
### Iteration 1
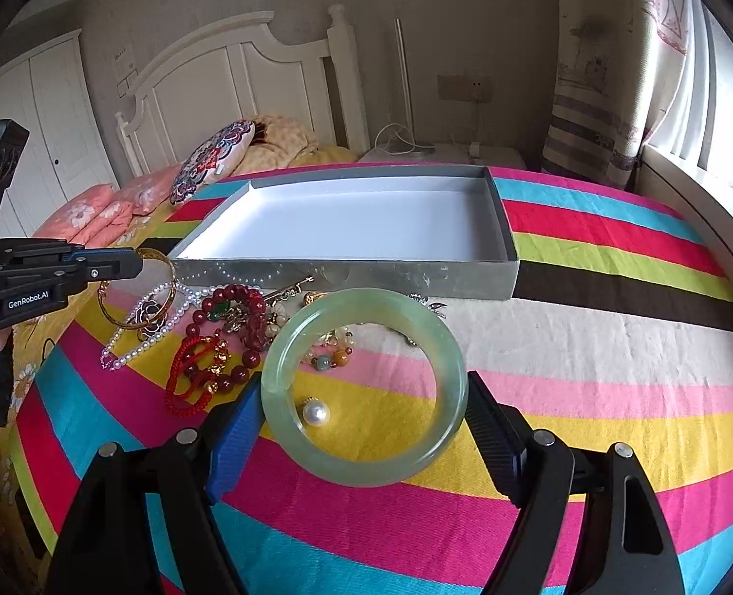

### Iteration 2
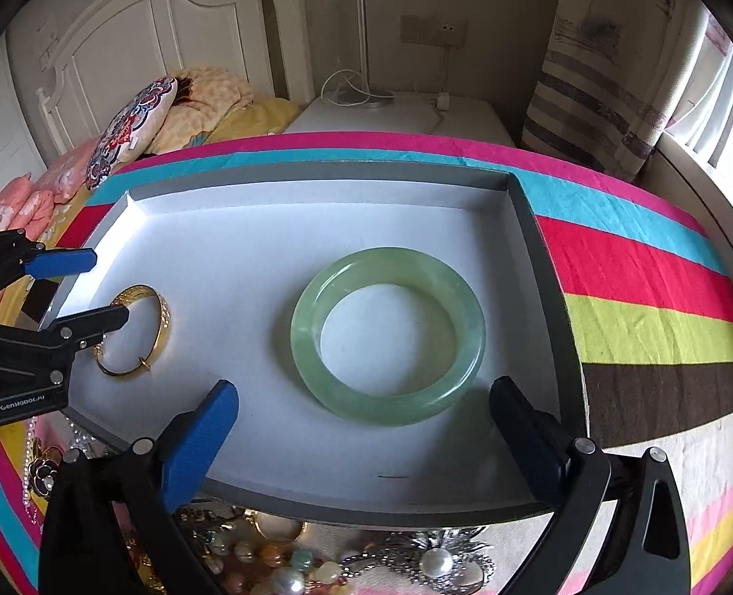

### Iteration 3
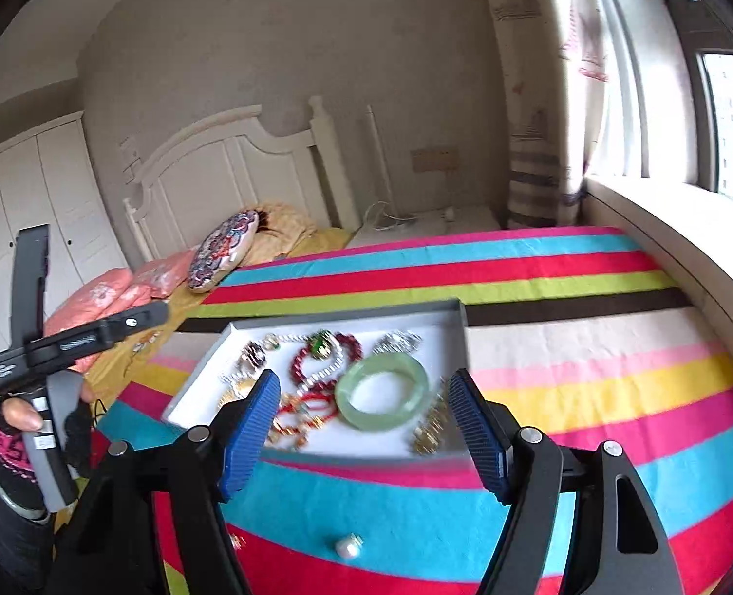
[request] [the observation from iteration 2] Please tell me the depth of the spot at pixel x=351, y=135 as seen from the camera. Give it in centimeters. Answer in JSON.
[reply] {"result_cm": 25.0}
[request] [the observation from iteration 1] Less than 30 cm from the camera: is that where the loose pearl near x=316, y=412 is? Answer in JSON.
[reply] {"result": true}

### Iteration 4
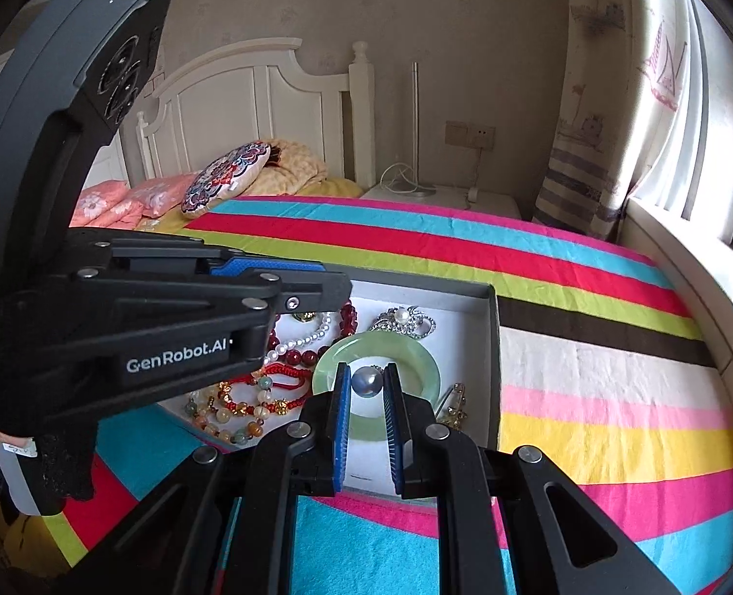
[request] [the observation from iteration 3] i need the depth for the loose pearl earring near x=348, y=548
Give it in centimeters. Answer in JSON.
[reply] {"result_cm": 13.8}
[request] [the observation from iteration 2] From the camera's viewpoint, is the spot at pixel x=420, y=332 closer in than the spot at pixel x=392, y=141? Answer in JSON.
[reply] {"result": true}

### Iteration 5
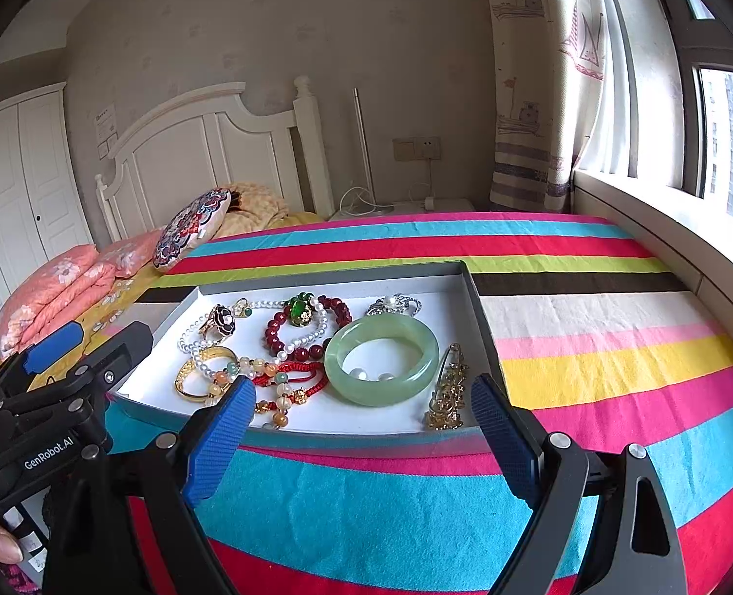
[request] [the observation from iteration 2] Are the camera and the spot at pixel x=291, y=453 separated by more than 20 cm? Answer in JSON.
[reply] {"result": false}
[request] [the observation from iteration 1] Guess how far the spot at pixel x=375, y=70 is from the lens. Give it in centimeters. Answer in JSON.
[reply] {"result_cm": 80.5}
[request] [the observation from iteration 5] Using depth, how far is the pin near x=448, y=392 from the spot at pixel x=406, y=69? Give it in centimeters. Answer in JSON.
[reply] {"result_cm": 111.4}
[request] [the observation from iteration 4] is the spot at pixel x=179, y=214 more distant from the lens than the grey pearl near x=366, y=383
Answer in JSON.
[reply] {"result": true}
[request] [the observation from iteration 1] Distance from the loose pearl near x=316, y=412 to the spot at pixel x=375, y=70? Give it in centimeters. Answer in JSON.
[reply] {"result_cm": 106.1}
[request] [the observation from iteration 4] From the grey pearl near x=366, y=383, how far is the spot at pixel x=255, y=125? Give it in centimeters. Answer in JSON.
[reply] {"result_cm": 134.6}
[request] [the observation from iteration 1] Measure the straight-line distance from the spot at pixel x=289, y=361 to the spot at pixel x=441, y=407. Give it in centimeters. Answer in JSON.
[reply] {"result_cm": 5.8}
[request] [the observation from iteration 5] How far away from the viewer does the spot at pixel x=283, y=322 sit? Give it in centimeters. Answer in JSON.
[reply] {"result_cm": 27.3}
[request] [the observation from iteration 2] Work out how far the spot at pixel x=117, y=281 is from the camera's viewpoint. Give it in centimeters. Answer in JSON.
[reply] {"result_cm": 16.0}
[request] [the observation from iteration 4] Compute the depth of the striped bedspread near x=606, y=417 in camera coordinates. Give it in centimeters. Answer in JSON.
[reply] {"result_cm": 15.3}
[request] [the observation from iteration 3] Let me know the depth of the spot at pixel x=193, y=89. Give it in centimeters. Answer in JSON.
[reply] {"result_cm": 103.4}
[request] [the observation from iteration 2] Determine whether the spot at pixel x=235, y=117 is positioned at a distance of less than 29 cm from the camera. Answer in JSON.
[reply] {"result": false}
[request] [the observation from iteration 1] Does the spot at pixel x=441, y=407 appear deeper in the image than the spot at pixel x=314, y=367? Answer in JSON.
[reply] {"result": false}
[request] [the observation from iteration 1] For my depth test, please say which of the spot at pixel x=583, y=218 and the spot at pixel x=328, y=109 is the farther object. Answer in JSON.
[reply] {"result": "spot at pixel x=328, y=109"}
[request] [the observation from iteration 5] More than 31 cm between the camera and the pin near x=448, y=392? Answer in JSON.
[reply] {"result": false}
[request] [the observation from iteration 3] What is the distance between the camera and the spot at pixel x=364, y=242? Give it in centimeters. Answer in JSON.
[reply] {"result_cm": 102.0}
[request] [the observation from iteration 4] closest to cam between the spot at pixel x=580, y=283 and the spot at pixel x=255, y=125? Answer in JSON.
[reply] {"result": "spot at pixel x=580, y=283"}
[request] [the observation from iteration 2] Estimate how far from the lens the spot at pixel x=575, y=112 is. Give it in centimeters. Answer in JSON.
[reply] {"result_cm": 40.6}
